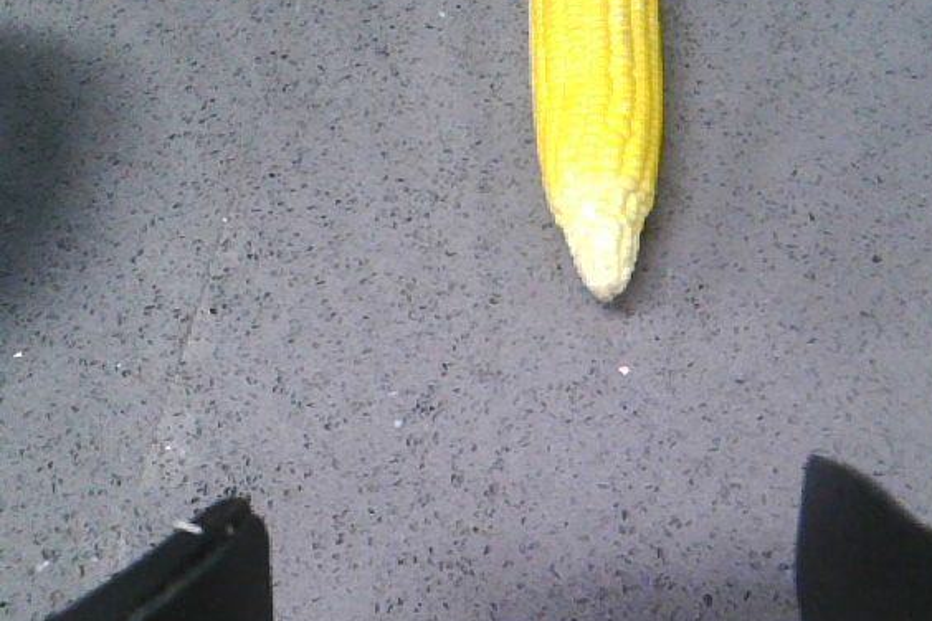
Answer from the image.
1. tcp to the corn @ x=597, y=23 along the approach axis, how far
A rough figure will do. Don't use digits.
Twenty-one centimetres.
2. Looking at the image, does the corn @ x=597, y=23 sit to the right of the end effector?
Yes.
